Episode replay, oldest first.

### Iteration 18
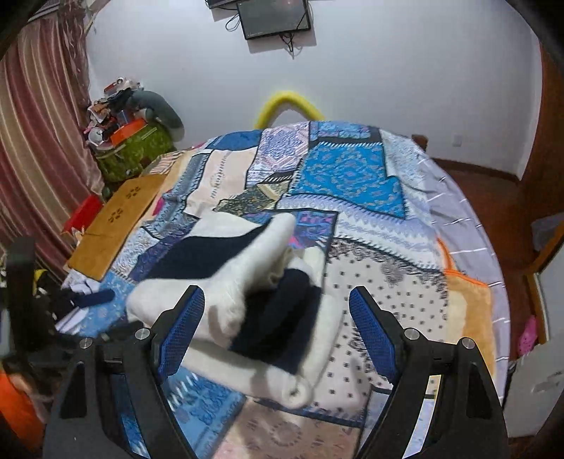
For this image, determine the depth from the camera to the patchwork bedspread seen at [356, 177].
The camera is 0.483 m from the patchwork bedspread seen at [356, 177].


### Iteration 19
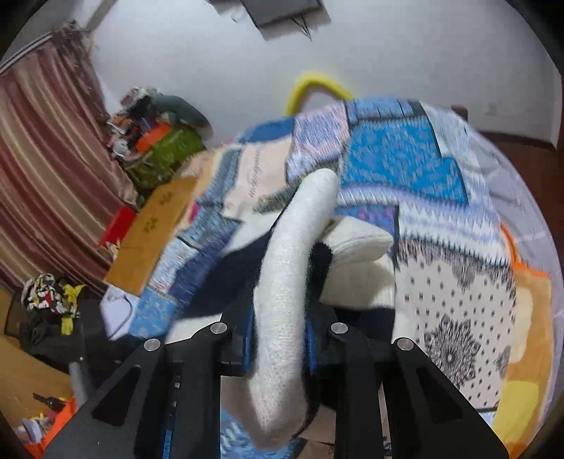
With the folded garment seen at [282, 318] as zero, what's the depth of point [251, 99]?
Point [251, 99] sits 1.193 m further back.

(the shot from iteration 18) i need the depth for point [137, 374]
0.049 m from the camera.

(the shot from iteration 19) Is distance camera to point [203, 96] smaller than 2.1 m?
yes

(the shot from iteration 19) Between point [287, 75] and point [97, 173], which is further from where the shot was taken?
That's point [97, 173].

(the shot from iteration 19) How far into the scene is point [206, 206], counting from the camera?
Looks like 0.583 m.

